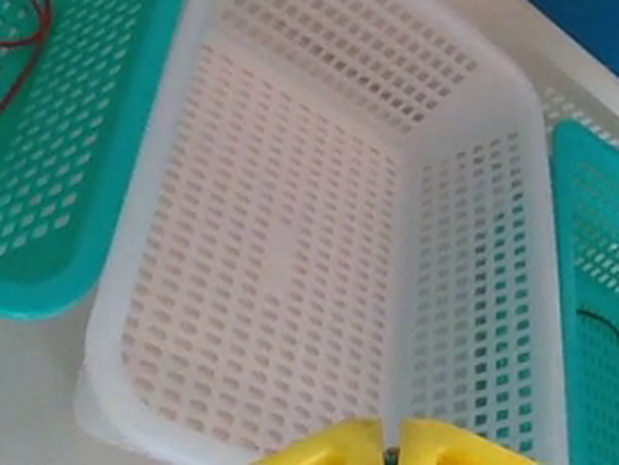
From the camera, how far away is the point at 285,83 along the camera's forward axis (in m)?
0.605

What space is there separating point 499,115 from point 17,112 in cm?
31.8

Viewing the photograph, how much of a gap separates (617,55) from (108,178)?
17.04 inches

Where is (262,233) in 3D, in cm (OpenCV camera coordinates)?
(-2.7, 0.0, 53.9)

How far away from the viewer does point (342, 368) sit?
1.760 feet

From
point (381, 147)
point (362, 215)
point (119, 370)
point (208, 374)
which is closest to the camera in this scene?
point (119, 370)

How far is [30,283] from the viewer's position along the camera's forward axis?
332 mm

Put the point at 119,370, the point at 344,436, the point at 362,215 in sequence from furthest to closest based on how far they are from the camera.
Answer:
the point at 362,215 → the point at 119,370 → the point at 344,436

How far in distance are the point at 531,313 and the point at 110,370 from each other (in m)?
0.273

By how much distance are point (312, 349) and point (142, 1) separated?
21.9cm

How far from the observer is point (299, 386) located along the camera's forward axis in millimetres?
511

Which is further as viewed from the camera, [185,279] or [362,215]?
[362,215]

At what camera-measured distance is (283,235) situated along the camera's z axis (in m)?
0.549

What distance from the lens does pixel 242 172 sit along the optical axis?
551mm

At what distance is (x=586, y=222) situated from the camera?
2.275 ft

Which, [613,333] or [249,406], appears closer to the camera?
[249,406]

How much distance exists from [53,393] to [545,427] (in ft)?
0.814

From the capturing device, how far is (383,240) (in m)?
0.603

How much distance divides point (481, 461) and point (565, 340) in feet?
1.480

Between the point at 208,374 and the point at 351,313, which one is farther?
the point at 351,313

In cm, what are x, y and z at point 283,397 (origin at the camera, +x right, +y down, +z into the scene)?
(-1.3, 8.8, 50.2)

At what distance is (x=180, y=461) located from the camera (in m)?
0.339

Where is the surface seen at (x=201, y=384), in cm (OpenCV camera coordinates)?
(-5.4, 7.6, 47.4)
